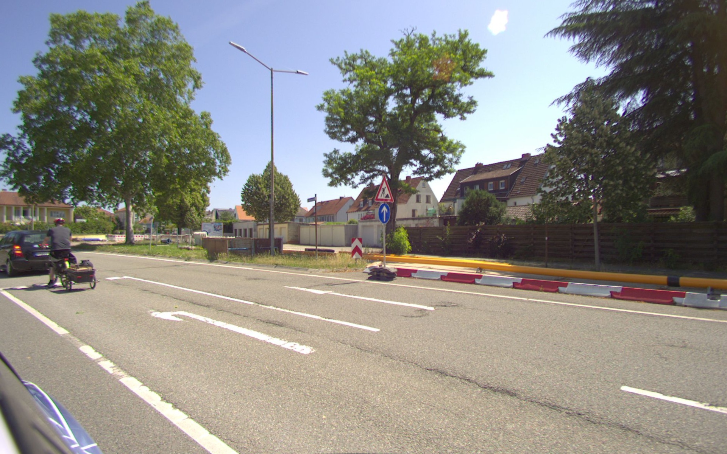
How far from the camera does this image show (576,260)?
57.7 feet

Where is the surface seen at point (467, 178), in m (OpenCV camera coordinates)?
(16.86, -7.00, 57.89)

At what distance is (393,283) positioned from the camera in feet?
34.2

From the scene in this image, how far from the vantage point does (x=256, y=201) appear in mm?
35965

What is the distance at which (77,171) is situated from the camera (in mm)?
30328

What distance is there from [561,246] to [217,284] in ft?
51.6

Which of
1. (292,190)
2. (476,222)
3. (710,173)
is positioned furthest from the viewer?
(292,190)

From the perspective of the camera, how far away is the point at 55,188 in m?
29.9

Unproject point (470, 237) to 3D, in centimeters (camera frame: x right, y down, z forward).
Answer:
(664, 65, 2229)

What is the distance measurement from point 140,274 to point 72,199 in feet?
103

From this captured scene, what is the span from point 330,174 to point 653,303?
20431 mm

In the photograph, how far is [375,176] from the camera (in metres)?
23.2

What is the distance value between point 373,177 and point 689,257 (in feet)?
49.3

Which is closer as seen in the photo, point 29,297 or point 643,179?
point 29,297

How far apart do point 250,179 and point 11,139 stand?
1932 cm

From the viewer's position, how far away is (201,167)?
34.6 meters

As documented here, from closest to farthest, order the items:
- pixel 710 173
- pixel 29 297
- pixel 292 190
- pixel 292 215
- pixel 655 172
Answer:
pixel 29 297
pixel 655 172
pixel 710 173
pixel 292 215
pixel 292 190

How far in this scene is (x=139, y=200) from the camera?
40712 mm

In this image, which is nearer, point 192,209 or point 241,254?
point 241,254

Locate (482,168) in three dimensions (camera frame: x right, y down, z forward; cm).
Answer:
(1881, -839, 5677)

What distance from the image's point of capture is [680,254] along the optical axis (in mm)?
14646

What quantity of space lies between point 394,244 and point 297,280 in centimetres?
1270

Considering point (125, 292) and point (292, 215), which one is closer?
point (125, 292)
